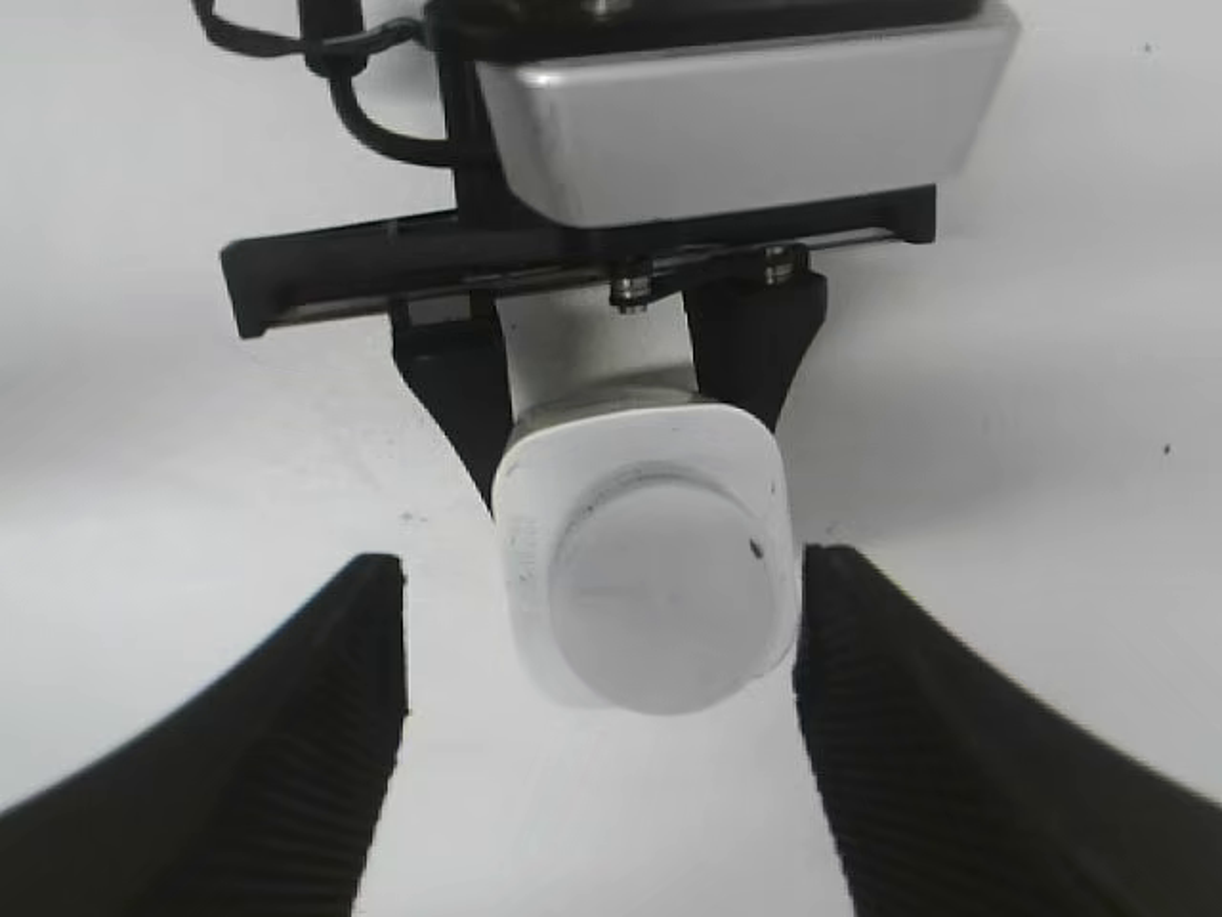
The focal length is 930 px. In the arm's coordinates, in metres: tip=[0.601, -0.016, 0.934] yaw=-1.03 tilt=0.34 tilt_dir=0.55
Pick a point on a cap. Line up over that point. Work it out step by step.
Cap: pixel (655, 589)
Spot straight below the gripper: (604, 571)
Gap right in the picture ≈ 0.008 m
Gap up in the picture ≈ -0.004 m
Picture right, in the arm's axes = (cos(yaw), sin(yaw)) = (cos(-1.03), sin(-1.03)) = (0.515, -0.857)
Picture up, in the arm's axes = (-sin(yaw), cos(yaw)) = (0.857, 0.515)
Move = gap right × picture right + gap up × picture up = 0.008 × (0.515, -0.857) + (-0.004) × (0.857, 0.515) = (0.001, -0.009) m
New position = tip + move = (0.601, -0.016) + (0.001, -0.009) = (0.602, -0.025) m
Length of the move = √(0.001² + (-0.009)²) = 0.009 m
Lined up before moving (within 0.02 m)? 0.009 < 0.02, so yes
